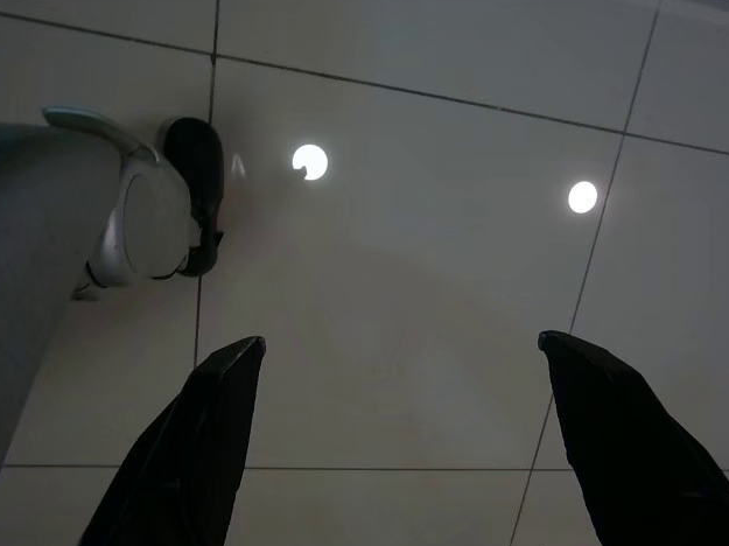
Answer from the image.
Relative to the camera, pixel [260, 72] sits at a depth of 576 mm.
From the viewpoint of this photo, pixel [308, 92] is 591 mm away.
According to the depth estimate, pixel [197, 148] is 528 mm from the camera.
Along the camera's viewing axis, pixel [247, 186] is 614 mm out.
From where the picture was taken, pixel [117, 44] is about 548 mm away.
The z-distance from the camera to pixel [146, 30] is 545 mm.
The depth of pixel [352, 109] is 607 mm.
